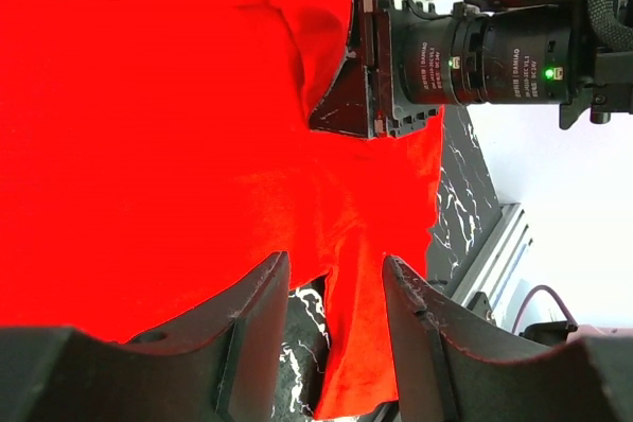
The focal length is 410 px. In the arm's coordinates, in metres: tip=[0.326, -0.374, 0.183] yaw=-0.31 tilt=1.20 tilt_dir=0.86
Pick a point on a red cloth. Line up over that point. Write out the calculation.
Red cloth: at (163, 163)
Where the gripper would land: (151, 271)
Gap right in the image ≈ 0.001 m
Gap up in the image ≈ 0.071 m
Image right, in the arm's axes = (cos(yaw), sin(yaw)) = (cos(-0.31), sin(-0.31)) = (0.952, -0.305)
Image up, in the arm's axes = (-sin(yaw), cos(yaw)) = (0.305, 0.952)
Move = gap right × image right + gap up × image up = 0.001 × (0.952, -0.305) + 0.071 × (0.305, 0.952) = (0.023, 0.067) m
Target = tip + move = (0.326, -0.374) + (0.023, 0.067) = (0.349, -0.307) m
Length of the move = √(0.023² + 0.067²) = 0.071 m
Lined up already (within 0.02 m)? 0.071 ≥ 0.02, so no
